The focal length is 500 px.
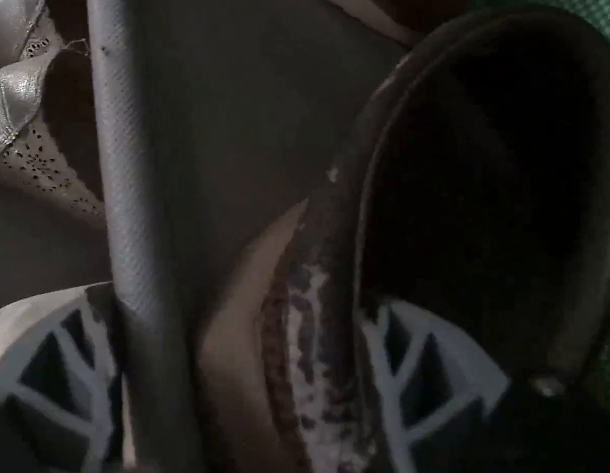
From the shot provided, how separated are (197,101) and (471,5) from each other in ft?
0.794

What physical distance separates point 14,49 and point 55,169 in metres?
0.083

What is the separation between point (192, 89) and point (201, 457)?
110 mm

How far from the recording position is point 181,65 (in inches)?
6.27

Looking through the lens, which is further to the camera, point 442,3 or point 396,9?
point 442,3

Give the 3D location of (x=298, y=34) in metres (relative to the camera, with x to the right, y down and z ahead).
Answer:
(-0.001, -0.094, 0.225)

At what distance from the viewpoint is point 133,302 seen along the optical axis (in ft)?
0.347

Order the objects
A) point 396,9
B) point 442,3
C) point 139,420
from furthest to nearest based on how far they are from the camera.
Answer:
1. point 442,3
2. point 396,9
3. point 139,420

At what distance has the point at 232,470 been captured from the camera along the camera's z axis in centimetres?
10.8

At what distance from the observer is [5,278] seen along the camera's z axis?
240mm

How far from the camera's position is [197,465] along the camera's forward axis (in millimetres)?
106

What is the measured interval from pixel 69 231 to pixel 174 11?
15.8cm

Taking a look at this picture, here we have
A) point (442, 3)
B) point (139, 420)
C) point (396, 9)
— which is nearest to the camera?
point (139, 420)

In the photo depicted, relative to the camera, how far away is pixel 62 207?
251 mm

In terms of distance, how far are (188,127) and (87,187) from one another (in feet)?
0.359

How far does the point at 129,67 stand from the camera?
0.122 m

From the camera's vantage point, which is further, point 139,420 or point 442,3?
point 442,3

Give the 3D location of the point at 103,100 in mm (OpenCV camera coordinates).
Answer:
(-50, -33, 118)

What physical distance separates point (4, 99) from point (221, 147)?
132 millimetres

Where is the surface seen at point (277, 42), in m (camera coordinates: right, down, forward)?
(-0.011, -0.084, 0.210)

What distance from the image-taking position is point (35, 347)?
8.7 cm

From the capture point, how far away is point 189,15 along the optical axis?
17.1 centimetres
